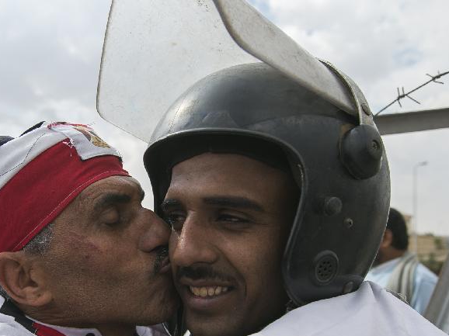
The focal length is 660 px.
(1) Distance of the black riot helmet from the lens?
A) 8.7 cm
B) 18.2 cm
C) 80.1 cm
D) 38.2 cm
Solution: C)
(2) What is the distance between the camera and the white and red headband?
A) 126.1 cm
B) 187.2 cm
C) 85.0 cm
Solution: C)
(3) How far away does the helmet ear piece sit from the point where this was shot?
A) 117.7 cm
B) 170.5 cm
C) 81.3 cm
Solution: C)
